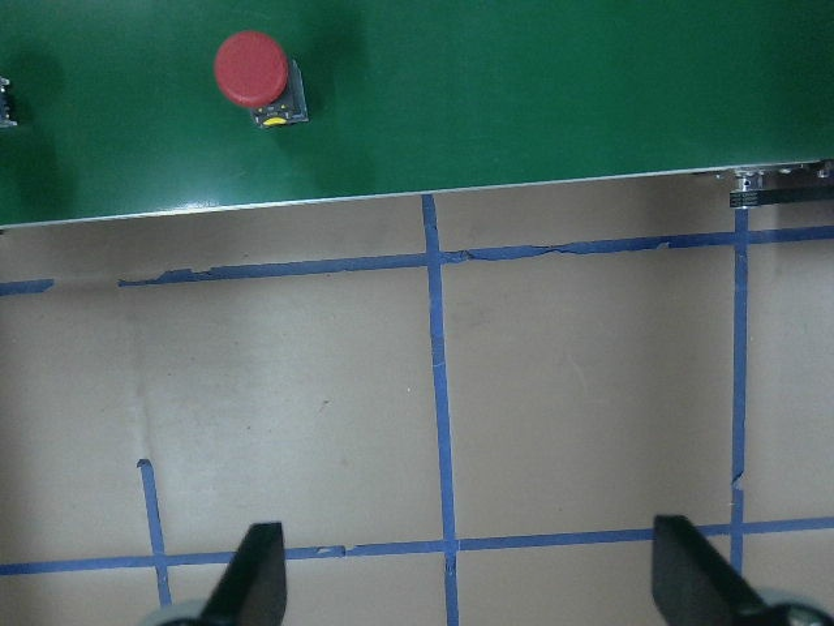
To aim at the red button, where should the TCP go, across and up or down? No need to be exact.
left: 104 mm, up: 174 mm
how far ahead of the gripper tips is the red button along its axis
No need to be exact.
roughly 189 mm
